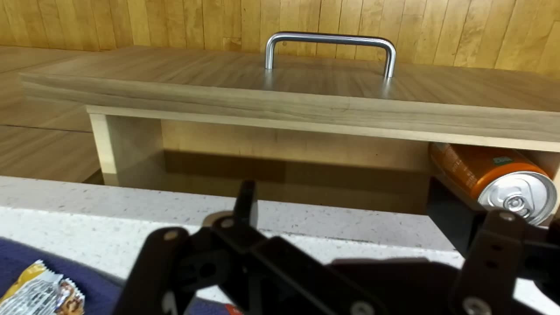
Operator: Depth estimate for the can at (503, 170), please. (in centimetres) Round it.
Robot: 23 cm
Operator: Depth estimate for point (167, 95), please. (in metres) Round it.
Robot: 0.22 m
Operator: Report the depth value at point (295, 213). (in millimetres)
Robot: 222 mm
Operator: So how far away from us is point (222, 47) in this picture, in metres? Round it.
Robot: 1.00 m
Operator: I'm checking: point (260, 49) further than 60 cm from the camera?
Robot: Yes
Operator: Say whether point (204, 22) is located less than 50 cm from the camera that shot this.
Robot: No
